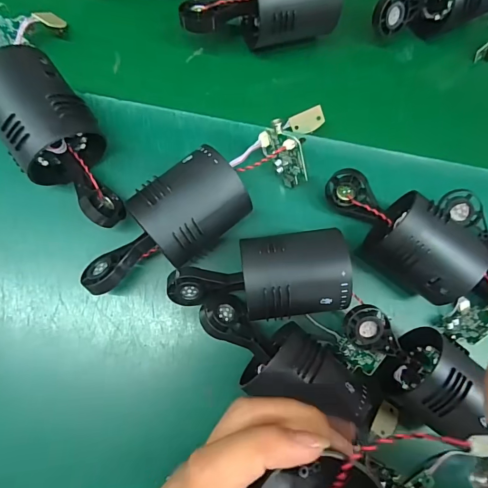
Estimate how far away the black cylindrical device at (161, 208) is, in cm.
24.6
